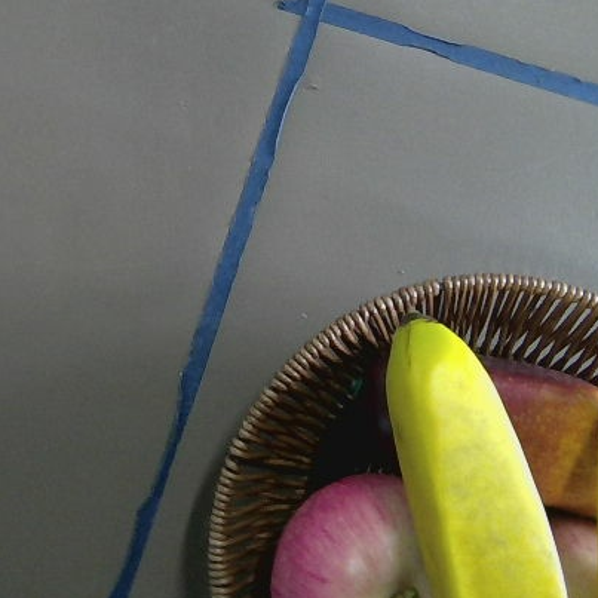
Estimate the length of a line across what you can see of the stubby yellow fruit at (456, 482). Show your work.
Real size ≈ 4.0 cm
Opposite edges: (408, 495), (527, 464)
Size in pixels = √((527 − 408)² + (495 − 464)²) = 123 px
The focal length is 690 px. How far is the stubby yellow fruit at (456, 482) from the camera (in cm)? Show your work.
Distance from the camera = focal length × real size / size in pixels = 690 × 4.0 / 123 = 22.4 cm
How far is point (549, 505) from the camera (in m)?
0.266
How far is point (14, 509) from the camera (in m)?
0.329
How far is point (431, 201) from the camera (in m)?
0.331
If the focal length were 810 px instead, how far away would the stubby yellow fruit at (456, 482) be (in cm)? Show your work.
Distance from the camera = focal length × real size / size in pixels = 810 × 4.0 / 123 = 26.3 cm
